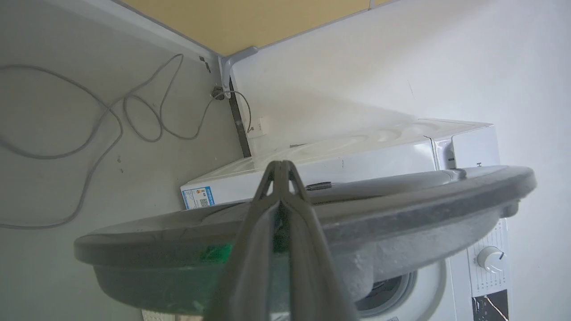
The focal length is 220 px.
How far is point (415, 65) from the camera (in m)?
0.915
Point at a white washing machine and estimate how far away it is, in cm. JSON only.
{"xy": [457, 289], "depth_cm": 48.9}
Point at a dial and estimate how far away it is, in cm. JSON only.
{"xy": [492, 257], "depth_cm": 46.5}
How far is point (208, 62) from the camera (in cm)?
105.1
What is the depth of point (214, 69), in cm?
107.7
